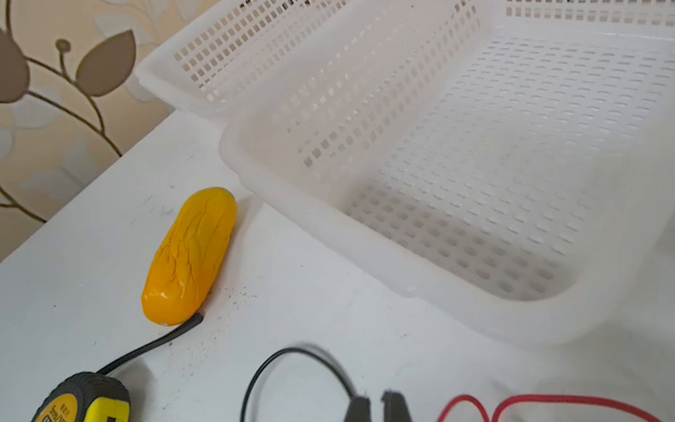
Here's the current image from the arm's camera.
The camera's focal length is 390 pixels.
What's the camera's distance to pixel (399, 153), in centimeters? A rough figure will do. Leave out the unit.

35

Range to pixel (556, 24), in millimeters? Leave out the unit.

355

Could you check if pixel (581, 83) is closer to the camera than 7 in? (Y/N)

N

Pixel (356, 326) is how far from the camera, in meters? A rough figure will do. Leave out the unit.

0.27

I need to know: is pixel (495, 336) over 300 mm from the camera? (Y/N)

N

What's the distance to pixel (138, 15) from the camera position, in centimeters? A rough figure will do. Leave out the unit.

63

